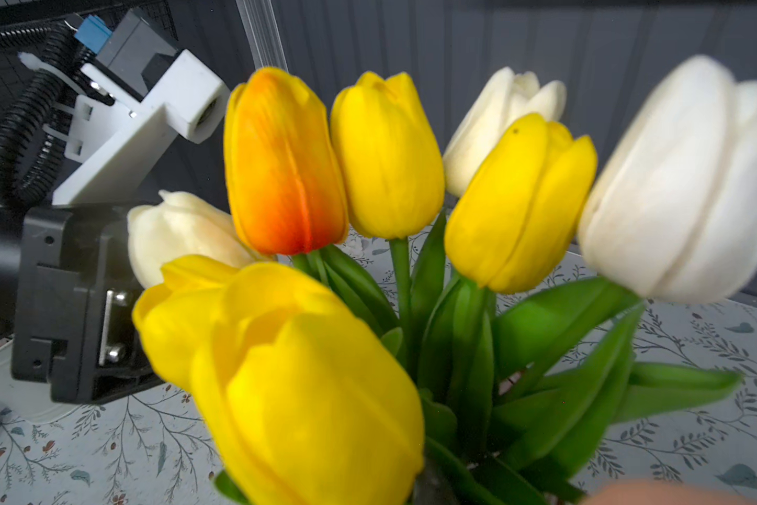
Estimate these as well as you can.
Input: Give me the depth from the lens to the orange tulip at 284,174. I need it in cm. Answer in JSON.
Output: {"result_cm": 9.2}
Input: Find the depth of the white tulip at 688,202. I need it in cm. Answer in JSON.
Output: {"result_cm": 6.5}
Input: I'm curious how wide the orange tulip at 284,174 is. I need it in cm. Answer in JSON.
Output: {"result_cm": 2.9}
